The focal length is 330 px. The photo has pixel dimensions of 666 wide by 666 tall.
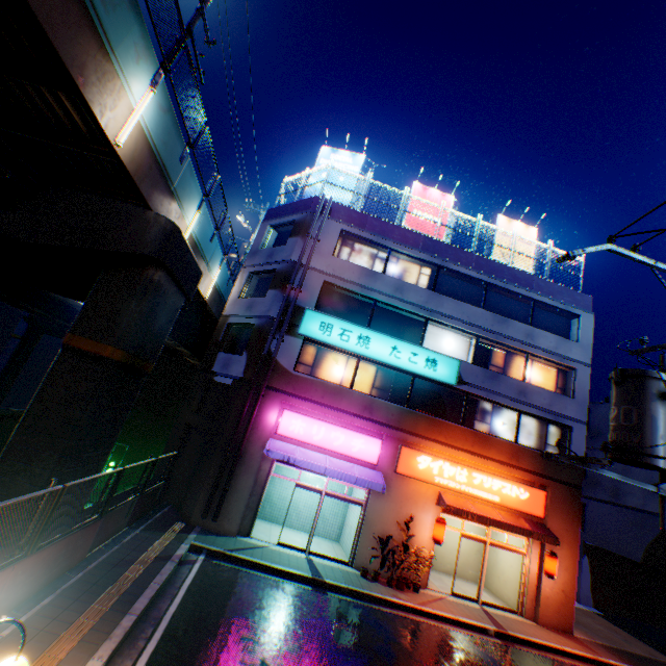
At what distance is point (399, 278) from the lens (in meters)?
17.4

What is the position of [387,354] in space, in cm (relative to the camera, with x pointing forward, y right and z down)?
(1552, 255, 99)

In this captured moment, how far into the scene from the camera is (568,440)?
631 inches

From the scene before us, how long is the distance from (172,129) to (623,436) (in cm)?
1314

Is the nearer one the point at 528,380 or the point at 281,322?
the point at 281,322

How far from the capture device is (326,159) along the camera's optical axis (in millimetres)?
19859

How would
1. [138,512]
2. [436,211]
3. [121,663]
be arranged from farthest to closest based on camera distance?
[436,211] > [138,512] > [121,663]

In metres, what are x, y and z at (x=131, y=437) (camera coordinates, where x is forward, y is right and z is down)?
(37.53, -22.69, 11.79)

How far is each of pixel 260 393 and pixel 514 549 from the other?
43.0 ft

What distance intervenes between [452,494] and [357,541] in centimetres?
456

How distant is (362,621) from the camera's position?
9.89 m

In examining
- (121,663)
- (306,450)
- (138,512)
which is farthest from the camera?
(306,450)

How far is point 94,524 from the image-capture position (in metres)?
8.05

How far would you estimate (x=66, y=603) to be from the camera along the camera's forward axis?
659 cm

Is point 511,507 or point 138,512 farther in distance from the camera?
point 511,507

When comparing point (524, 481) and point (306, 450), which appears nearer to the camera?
point (306, 450)

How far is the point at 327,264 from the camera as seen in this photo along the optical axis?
53.5ft

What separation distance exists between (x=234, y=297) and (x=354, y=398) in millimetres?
8257

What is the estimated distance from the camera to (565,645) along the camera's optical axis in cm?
1229

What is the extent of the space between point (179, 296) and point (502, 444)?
15313 millimetres

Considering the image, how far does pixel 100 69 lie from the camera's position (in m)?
6.84

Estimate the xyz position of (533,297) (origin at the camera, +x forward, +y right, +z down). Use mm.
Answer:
(17703, 10650, -1909)

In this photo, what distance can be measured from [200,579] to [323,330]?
9.79 metres
